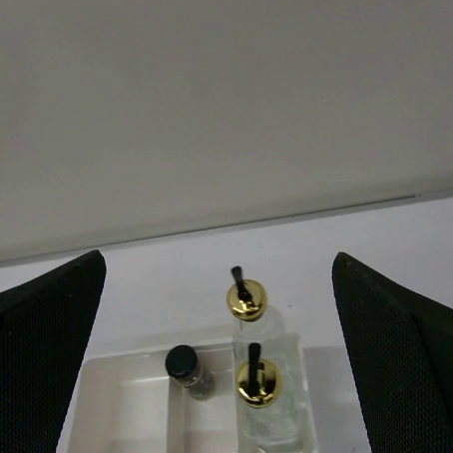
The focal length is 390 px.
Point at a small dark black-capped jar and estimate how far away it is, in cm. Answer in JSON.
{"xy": [185, 367], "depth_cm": 46.8}
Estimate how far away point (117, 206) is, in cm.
68.9
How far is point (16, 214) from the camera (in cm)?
70.0
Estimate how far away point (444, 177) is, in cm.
65.6
